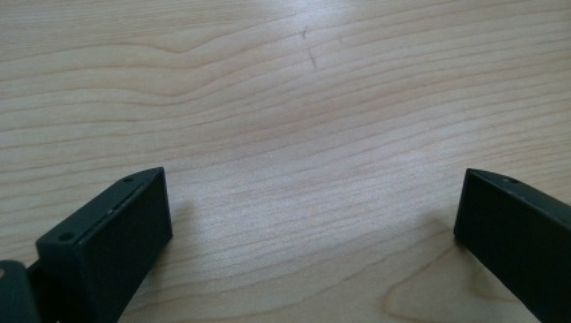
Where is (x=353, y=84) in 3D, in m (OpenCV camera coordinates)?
(0.029, -0.032, 0.123)

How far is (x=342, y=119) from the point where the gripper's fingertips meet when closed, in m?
0.027

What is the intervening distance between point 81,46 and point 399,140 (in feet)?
0.479

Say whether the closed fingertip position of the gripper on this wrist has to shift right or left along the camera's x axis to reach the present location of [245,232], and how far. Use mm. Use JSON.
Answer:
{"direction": "left", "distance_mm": 23}

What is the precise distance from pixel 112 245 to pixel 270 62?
95mm

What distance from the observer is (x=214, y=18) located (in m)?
0.141

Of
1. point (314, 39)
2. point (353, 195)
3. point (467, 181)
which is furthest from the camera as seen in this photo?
point (314, 39)

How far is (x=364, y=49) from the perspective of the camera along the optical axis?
13.2cm

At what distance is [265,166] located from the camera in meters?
0.107

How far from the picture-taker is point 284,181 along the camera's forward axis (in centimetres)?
10.4

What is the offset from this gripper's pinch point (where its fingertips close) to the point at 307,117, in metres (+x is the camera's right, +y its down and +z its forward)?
(-0.001, -0.024, 0.003)

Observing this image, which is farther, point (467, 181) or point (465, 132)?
point (465, 132)

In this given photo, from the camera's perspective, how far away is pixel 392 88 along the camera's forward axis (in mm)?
122

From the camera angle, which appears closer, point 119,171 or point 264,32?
point 119,171

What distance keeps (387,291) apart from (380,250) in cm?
1.2

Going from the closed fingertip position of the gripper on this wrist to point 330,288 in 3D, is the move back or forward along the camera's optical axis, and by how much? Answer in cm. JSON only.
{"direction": "back", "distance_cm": 2.3}

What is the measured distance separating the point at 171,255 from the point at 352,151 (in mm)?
72

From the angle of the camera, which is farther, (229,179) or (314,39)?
(314,39)

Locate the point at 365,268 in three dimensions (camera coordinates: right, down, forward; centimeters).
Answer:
(2.6, 3.4, 9.2)

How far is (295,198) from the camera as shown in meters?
0.102

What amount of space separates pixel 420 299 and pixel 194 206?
7.8 cm

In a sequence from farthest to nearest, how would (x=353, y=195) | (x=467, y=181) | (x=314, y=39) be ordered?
(x=314, y=39)
(x=353, y=195)
(x=467, y=181)

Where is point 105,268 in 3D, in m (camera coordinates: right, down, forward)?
(-0.037, 0.023, 0.061)

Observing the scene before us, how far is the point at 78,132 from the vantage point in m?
0.113

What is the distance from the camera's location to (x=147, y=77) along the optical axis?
0.125 m

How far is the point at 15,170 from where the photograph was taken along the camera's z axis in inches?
4.17

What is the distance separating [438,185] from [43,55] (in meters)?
0.175
